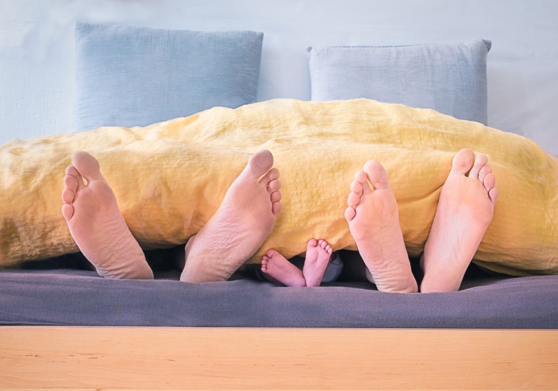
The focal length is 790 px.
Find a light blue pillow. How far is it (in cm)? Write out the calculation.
Pixel: (160, 73)
Endpoints: (77, 80), (258, 65)
Apparent size = √((258 − 77)² + (80 − 65)²) = 182 px
Physical size ≈ 58.0 cm
Distance = focal length × physical size ÷ apparent size = 790 × 58.0 ÷ 182 = 251.8 cm
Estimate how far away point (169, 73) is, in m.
2.515
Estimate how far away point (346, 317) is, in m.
1.506
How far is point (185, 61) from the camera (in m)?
2.531
